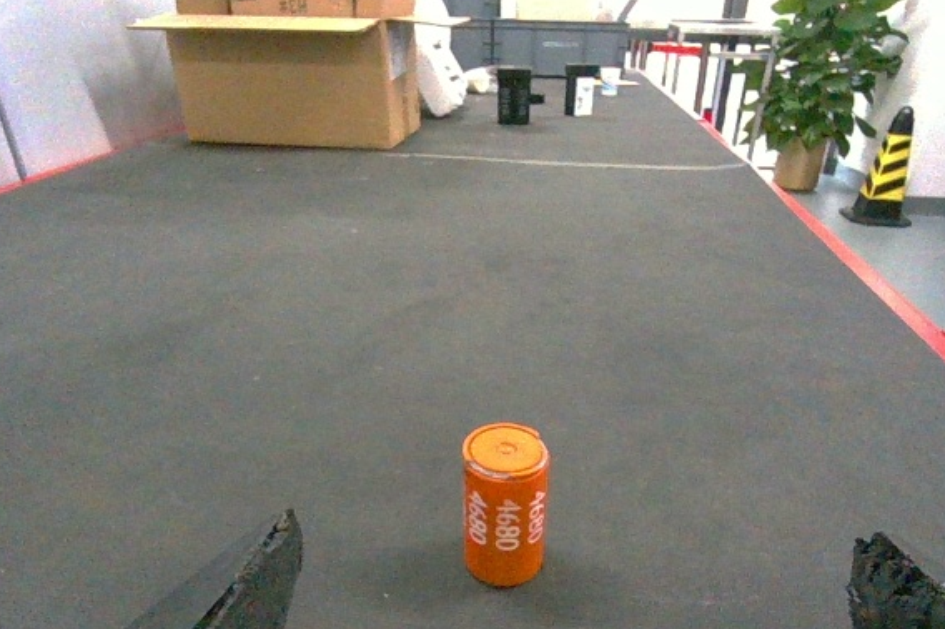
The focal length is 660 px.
> For a two-finger grasp, how wide is the orange cap at (503, 505)?
0.043m.
> Estimate the actual length of the orange cap at (503, 505).
0.090m.
> camera to the orange cap at (503, 505) distance pls
0.336m.
